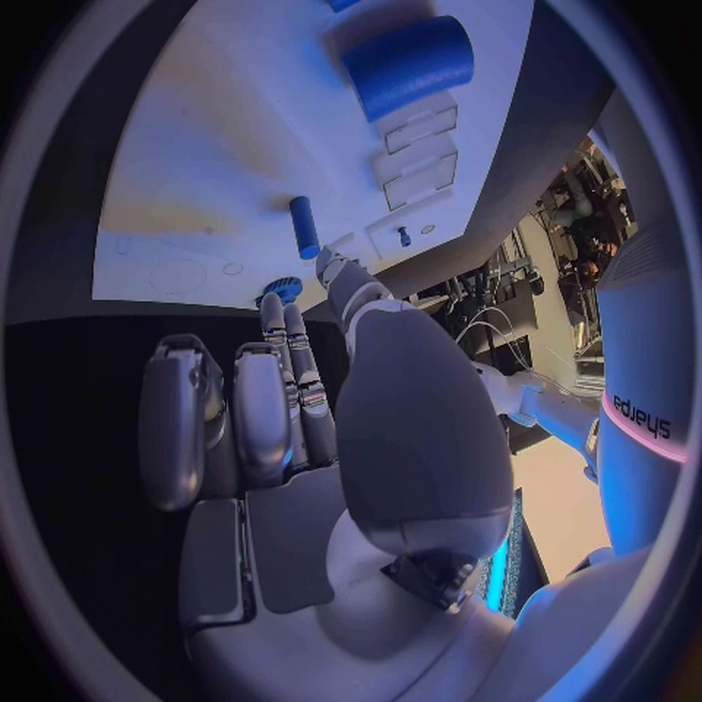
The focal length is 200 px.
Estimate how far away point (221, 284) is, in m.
0.215
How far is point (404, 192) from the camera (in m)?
0.148
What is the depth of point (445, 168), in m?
0.126
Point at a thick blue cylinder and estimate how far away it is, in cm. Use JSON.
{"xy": [307, 244], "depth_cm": 12.8}
